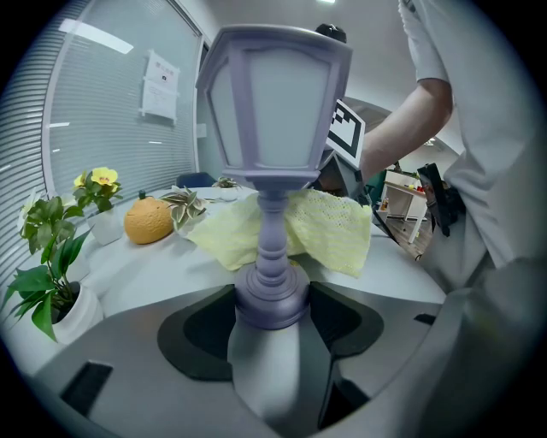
Depth reading at the spot at pixel (314, 329)? Answer: 8.2 centimetres
The spot at pixel (186, 246) vs the spot at pixel (188, 183), which is nearer the lens? Answer: the spot at pixel (186, 246)
I'd like the distance from the camera to the spot at pixel (197, 179). Answer: 89.2 centimetres
